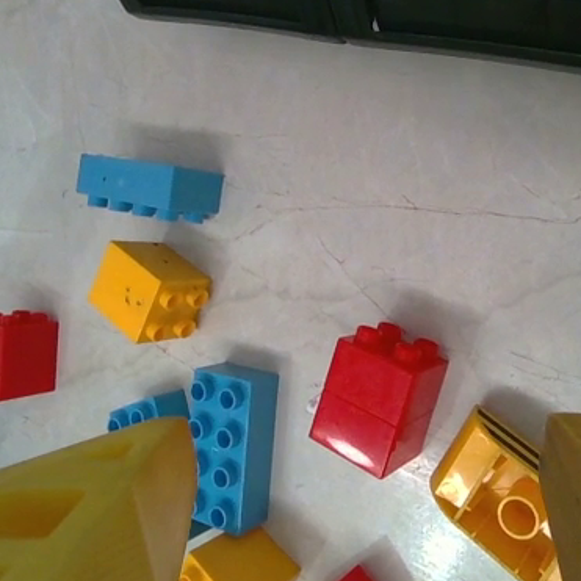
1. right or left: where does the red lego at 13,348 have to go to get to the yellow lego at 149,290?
right
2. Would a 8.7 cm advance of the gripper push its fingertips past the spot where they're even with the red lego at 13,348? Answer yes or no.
No.
